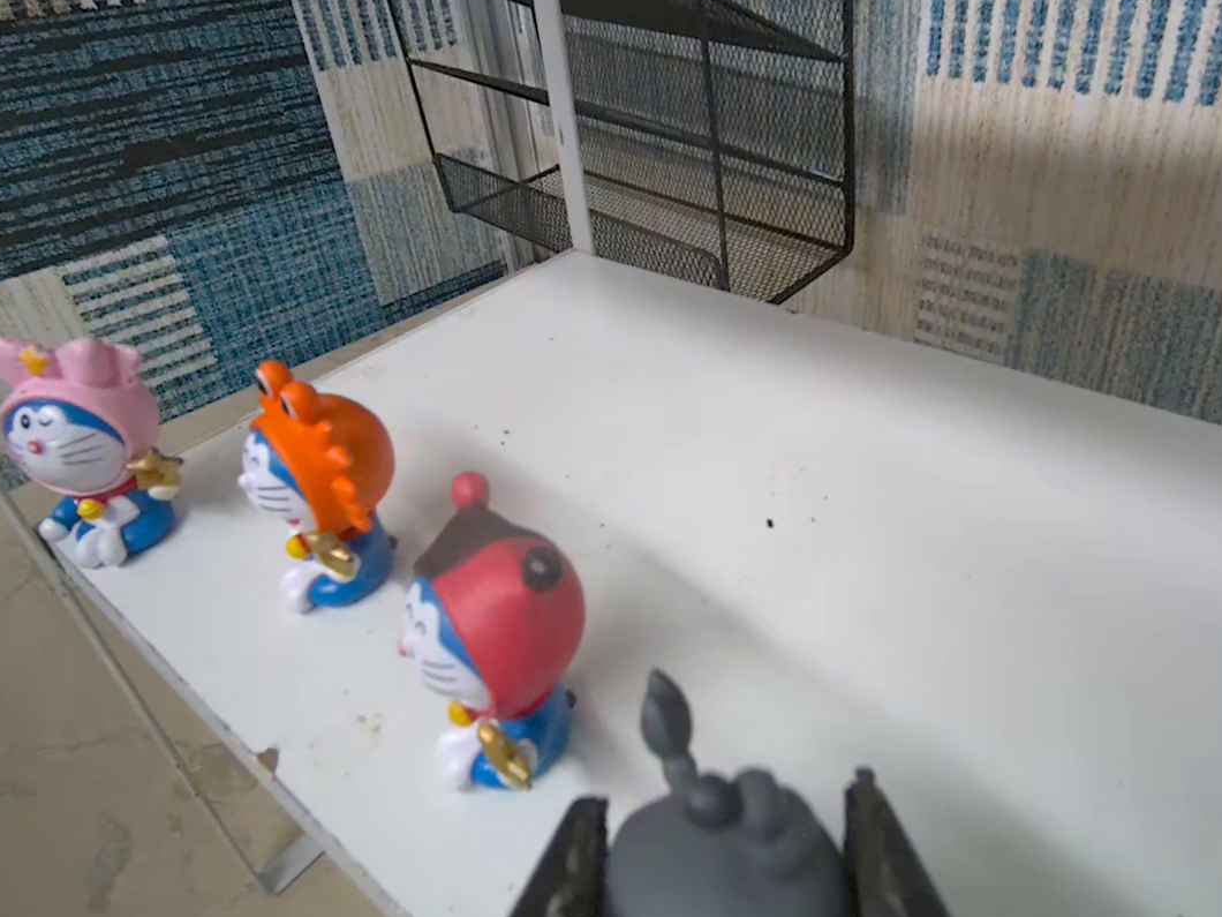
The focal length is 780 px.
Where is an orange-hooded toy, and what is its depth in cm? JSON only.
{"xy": [318, 446], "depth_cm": 14.9}
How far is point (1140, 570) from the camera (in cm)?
16.8
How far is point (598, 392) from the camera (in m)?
0.24
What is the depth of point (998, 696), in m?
0.14
